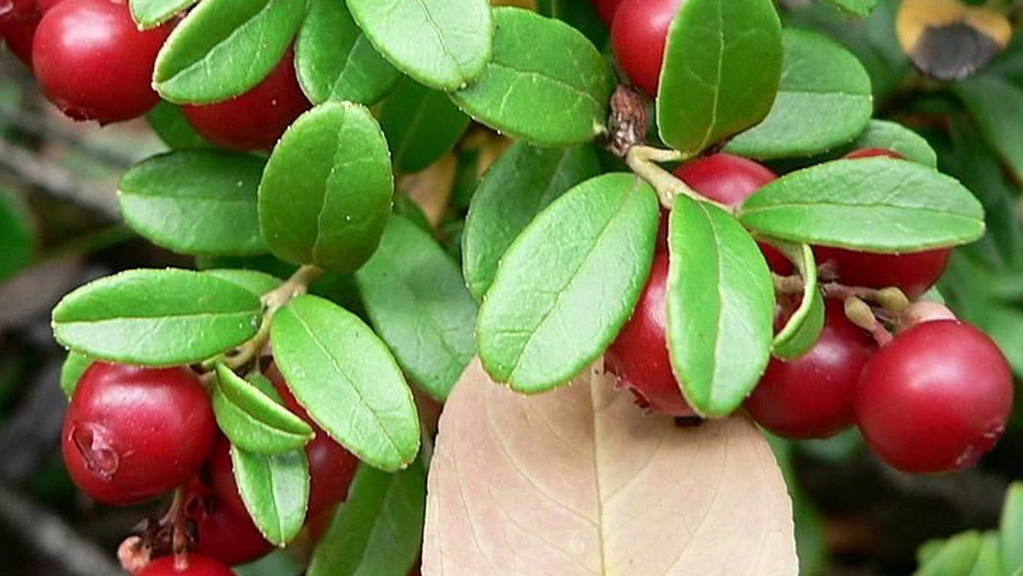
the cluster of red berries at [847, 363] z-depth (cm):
11
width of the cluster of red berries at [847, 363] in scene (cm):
2
